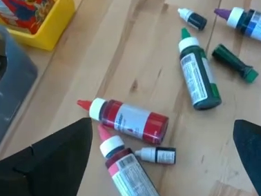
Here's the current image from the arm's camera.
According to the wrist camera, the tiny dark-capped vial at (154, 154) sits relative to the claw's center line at 10.2 cm down.
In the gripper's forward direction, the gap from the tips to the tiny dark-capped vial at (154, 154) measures 11.8 cm.
